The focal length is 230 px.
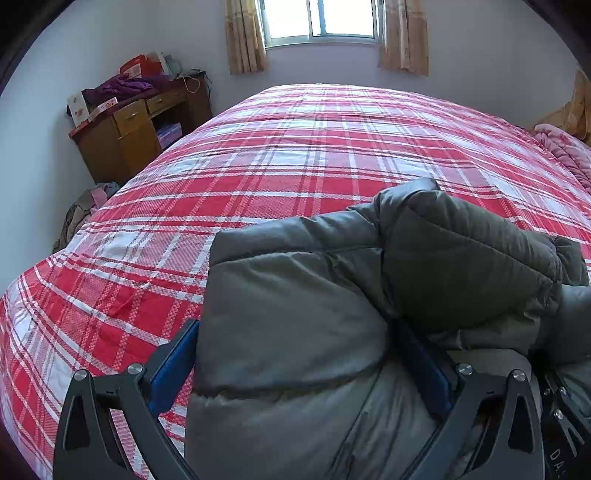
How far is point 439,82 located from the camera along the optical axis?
1.18 m

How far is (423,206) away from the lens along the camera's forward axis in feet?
0.25

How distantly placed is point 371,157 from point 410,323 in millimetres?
251

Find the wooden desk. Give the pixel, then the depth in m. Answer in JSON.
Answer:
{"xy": [133, 125], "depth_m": 0.950}

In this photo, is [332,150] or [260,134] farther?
[260,134]

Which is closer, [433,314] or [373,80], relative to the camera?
[433,314]

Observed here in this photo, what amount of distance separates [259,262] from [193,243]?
12.3 cm

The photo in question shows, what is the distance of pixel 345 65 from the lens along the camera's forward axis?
1.31m

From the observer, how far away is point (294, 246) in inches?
3.71

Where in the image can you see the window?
[321,18]

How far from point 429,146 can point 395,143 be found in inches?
2.56

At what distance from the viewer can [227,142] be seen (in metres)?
0.35

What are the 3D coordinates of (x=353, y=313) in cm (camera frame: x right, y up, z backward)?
(2.1, -2.3, -8.6)

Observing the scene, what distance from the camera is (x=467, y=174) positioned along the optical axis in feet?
0.81

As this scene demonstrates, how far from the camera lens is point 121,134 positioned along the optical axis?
2.912 ft

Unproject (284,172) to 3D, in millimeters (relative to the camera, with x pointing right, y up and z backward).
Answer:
(-17, 98, -257)

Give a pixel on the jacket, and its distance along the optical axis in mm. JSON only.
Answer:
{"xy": [295, 314], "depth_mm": 82}

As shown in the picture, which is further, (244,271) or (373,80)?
(373,80)

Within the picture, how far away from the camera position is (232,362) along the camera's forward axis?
0.244 ft

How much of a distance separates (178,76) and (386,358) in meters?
2.08
